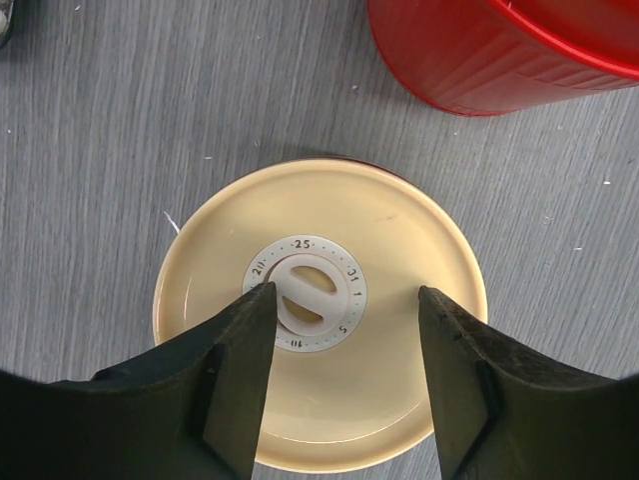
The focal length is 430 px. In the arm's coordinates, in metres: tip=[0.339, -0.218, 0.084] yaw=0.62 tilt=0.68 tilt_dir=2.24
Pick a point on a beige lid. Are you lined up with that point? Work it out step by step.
Beige lid: pixel (399, 240)
Where the gripper would land, going straight down: (347, 292)
Offset right in the picture ≈ 0.017 m
Offset up in the picture ≈ 0.019 m
Picture right, in the arm's axes = (cos(yaw), sin(yaw)) = (cos(0.62), sin(0.62)) = (0.814, 0.581)
Picture up, in the arm's axes = (-sin(yaw), cos(yaw)) = (-0.581, 0.814)
Move = offset right * picture right + offset up * picture up = 0.017 * (0.814, 0.581) + 0.019 * (-0.581, 0.814) = (0.003, 0.025) m
Goal = tip + move = (0.339, -0.218) + (0.003, 0.025) = (0.342, -0.193) m
Distance to move = sqrt(0.003^2 + 0.025^2) = 0.025 m
Lined up (within 0.02 m)? 0.025 >= 0.02, so no
